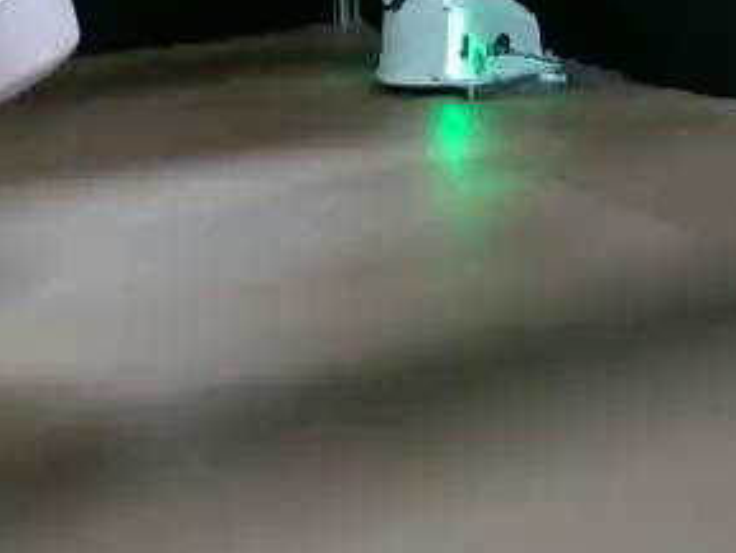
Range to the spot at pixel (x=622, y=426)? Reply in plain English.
Relative to the camera, the spot at pixel (x=622, y=426) sits at a depth of 45.3 cm.
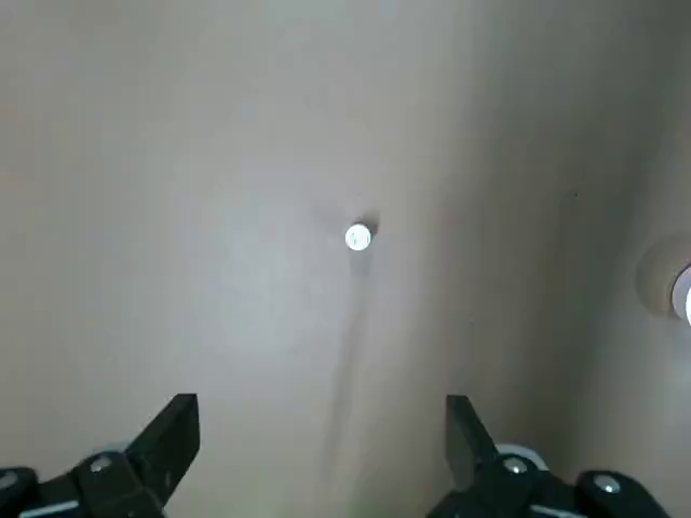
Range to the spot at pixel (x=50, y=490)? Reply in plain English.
Relative to the camera, the spot at pixel (x=50, y=490) sits at a depth of 9.7 cm.
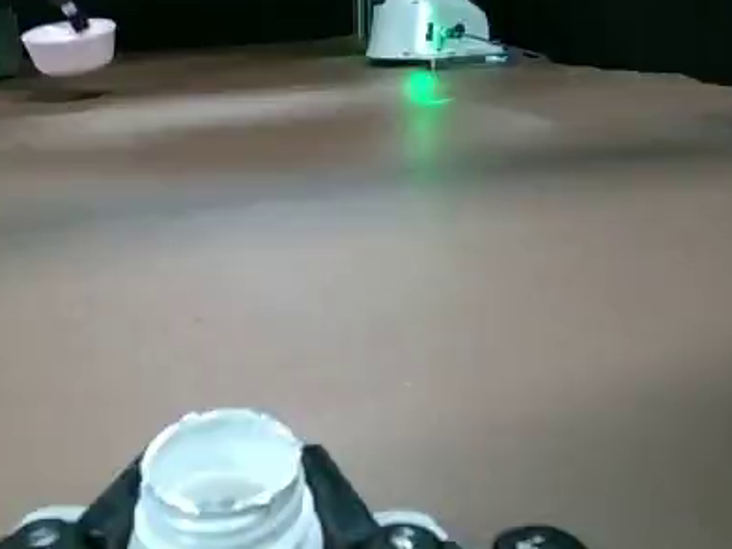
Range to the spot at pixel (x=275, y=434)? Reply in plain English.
Relative to the camera, the spot at pixel (x=275, y=434) sits at a depth of 12.2 cm.
